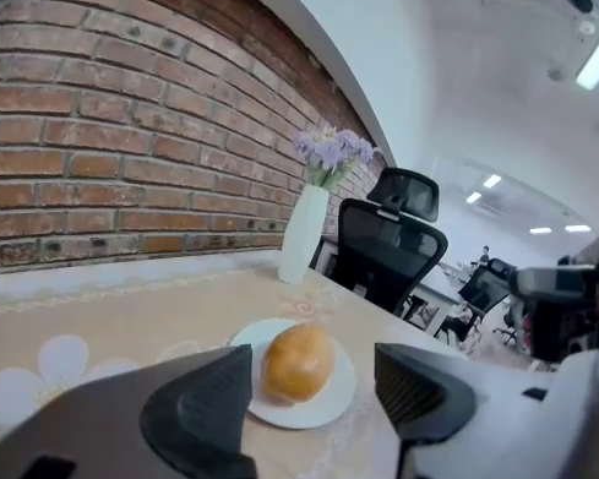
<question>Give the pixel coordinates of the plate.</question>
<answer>[339, 398]</answer>
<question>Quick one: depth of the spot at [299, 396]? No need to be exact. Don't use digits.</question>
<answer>One hundred twenty-five millimetres.</answer>
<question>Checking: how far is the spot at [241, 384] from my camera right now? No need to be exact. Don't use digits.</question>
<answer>Seventy-one millimetres.</answer>
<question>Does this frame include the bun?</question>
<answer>Yep.</answer>
